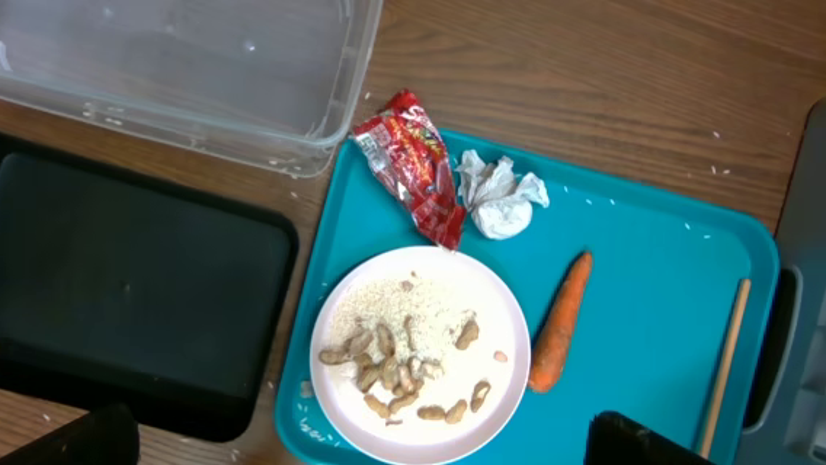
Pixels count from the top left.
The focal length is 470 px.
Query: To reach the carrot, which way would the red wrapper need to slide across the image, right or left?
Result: Right
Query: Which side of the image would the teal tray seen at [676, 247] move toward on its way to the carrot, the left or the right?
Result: Left
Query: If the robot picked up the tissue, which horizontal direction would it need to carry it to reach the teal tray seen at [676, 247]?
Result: Right
